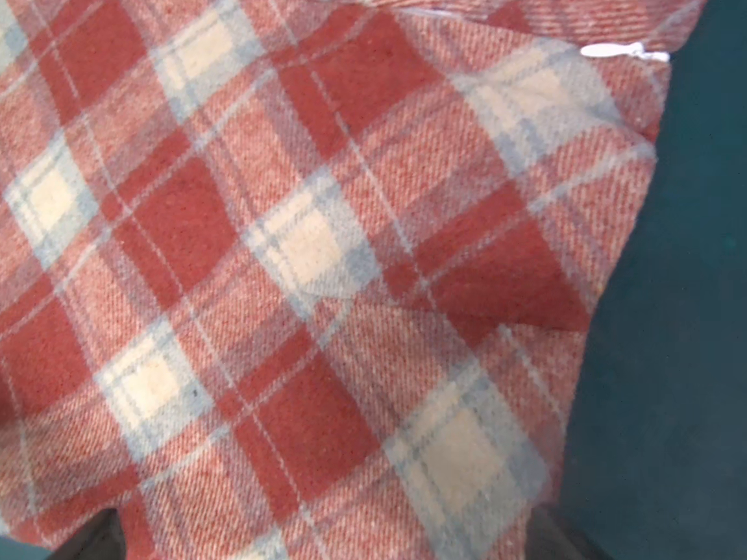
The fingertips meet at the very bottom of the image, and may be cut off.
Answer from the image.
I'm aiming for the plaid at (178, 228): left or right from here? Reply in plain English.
I'd say left.
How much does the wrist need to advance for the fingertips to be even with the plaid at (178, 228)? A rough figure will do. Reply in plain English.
Around 0.10 m to go.
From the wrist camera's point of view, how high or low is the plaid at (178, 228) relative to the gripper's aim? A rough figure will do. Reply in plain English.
0.03 m up in the wrist view.
